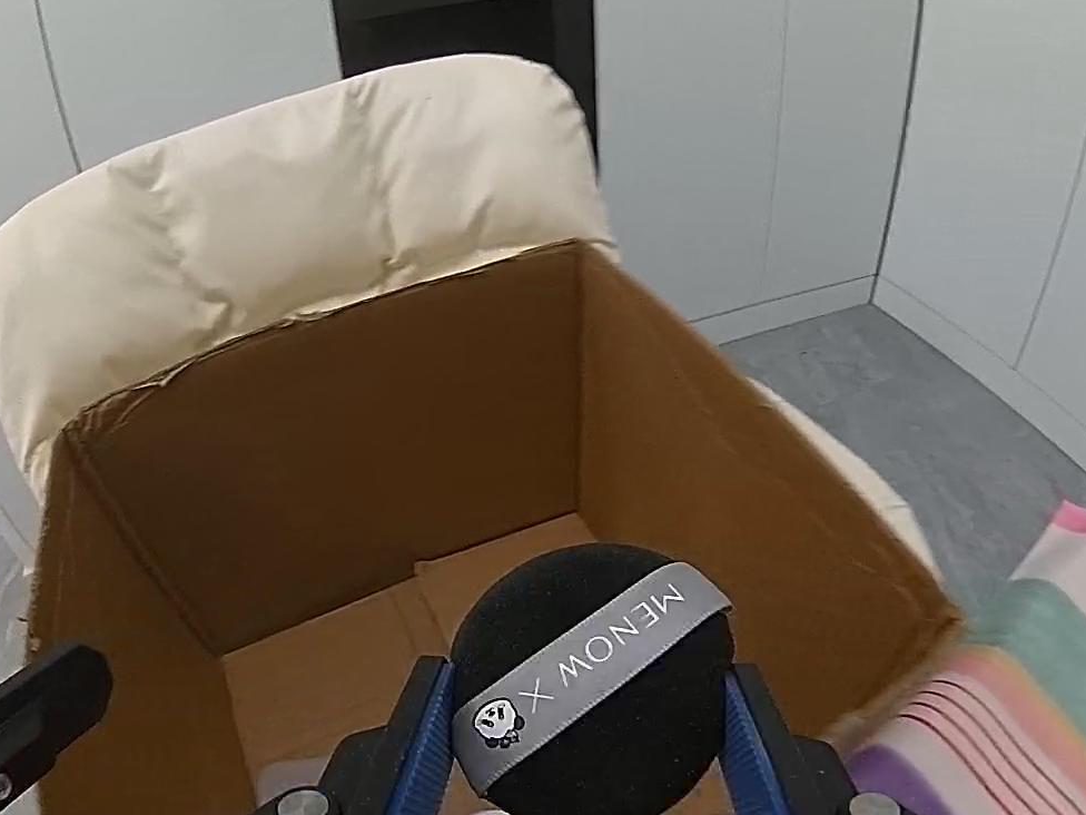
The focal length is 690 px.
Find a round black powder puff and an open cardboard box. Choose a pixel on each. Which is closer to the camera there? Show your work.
Round black powder puff: pixel (611, 769), depth ≈ 10.4 cm
Open cardboard box: pixel (355, 491), depth ≈ 38.5 cm
Compare the depths: 10.4 < 38.5
Closer: round black powder puff
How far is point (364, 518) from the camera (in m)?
0.401
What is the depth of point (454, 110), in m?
0.460
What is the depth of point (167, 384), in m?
0.279
